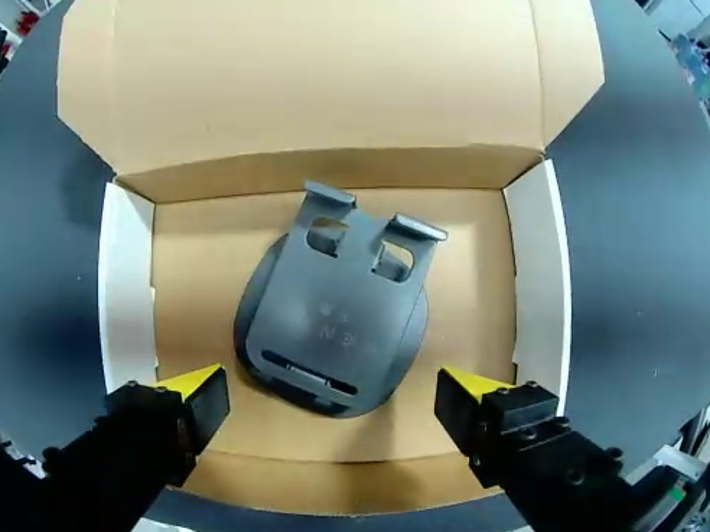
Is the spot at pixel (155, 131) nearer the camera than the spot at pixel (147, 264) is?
Yes
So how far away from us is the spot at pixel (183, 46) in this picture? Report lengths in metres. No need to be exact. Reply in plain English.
Roughly 0.08 metres.
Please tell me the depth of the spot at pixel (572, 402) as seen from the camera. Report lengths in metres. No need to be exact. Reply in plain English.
Close to 0.13 metres.
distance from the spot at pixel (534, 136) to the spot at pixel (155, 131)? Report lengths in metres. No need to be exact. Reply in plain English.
Roughly 0.15 metres.
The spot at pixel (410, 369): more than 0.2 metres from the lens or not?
No
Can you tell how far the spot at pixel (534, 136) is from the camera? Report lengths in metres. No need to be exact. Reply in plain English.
Looks like 0.10 metres.
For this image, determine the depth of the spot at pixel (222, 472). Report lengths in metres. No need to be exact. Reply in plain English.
I'd say 0.11 metres.
